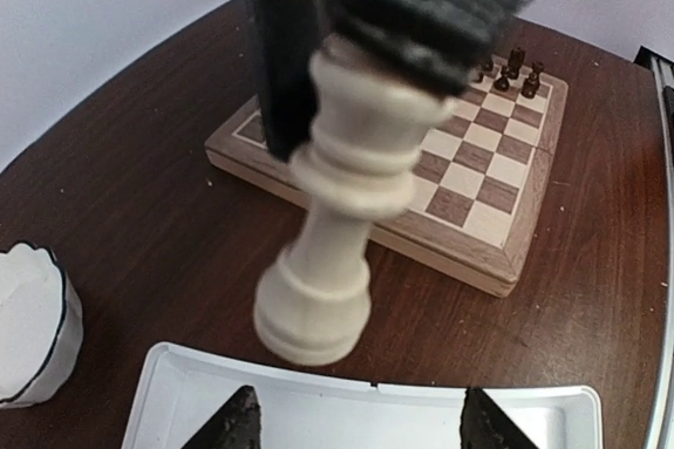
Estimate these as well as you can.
Query: Need to align with the white tray at (332, 426): what's my horizontal and vertical correction?
Result: Shift 0.017 m to the left and 0.126 m down.
Query: How deep is the white scalloped bowl at (27, 333) relative to the fingertips, in the gripper's pointing direction?
Result: 0.104 m or so.
Query: lateral offset of the board at (468, 224) from the gripper fingers?
Result: I'd say 0.079 m to the right.
